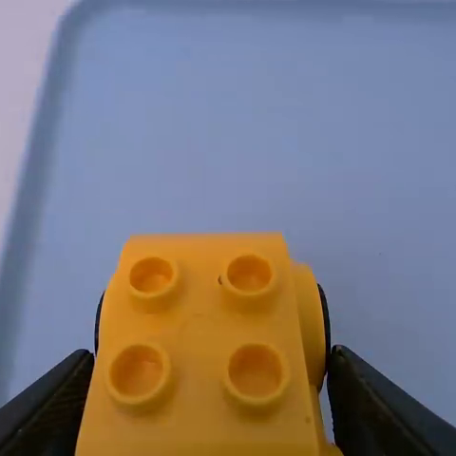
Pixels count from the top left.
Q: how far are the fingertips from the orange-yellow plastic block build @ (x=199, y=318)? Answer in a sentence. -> The distance from the fingertips to the orange-yellow plastic block build @ (x=199, y=318) is 2.8 cm.
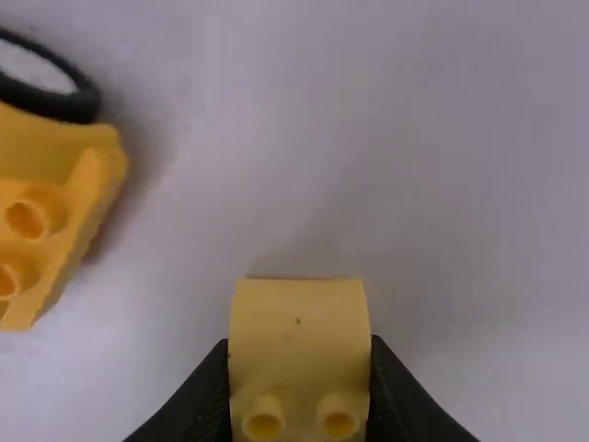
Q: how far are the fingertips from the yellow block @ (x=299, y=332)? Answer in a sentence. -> The distance from the fingertips to the yellow block @ (x=299, y=332) is 2.0 cm.
